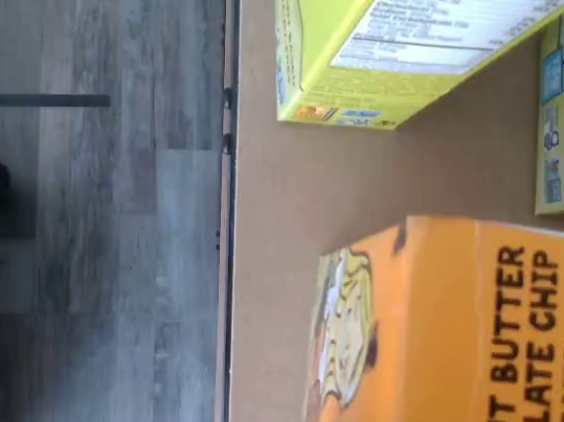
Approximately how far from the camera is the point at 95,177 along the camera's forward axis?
3.136ft

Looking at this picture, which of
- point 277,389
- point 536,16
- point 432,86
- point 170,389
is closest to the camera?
point 536,16

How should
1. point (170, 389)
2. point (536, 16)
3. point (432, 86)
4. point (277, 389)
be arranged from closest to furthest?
1. point (536, 16)
2. point (432, 86)
3. point (277, 389)
4. point (170, 389)

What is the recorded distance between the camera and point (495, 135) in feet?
0.868

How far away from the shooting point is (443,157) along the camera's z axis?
261 mm

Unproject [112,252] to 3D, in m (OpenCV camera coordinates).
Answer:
(-0.254, 0.062, 0.944)

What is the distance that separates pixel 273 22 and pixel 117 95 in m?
0.765

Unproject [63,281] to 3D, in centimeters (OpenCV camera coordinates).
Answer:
(-32.3, 10.4, 93.3)

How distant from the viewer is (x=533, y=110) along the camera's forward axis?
26.7 cm

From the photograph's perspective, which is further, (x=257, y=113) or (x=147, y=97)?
(x=147, y=97)

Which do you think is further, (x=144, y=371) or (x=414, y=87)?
(x=144, y=371)

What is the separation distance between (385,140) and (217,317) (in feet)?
2.381

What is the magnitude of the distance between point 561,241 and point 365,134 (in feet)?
0.509

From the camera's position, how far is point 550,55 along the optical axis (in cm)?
25.7

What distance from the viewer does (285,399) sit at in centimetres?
24.4

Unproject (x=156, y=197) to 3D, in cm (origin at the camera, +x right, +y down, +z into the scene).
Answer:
(-19.1, -2.0, 96.0)

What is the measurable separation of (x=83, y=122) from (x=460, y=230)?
0.928m

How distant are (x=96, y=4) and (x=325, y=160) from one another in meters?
0.847

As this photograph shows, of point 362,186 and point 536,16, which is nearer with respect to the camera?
point 536,16

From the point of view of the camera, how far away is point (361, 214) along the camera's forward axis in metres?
0.255

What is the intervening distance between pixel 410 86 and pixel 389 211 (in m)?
0.068

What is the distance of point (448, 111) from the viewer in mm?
263

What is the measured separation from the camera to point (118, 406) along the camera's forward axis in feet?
3.002
